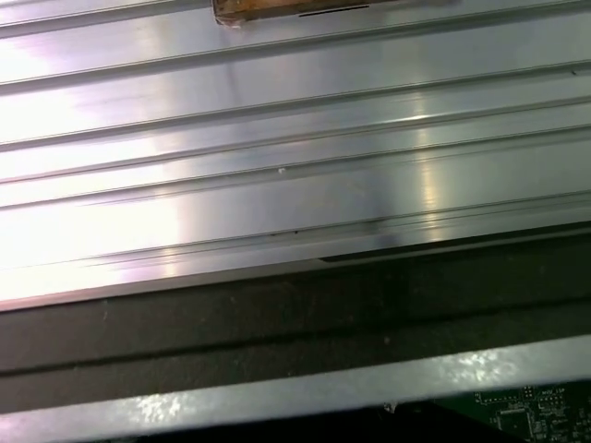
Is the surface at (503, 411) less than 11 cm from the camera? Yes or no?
No

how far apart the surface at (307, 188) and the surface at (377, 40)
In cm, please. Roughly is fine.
10 cm

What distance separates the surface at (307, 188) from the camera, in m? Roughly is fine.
0.23 m

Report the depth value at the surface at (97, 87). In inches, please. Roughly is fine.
9 in

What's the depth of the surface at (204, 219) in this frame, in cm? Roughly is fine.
24 cm

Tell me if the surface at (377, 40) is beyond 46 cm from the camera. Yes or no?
No

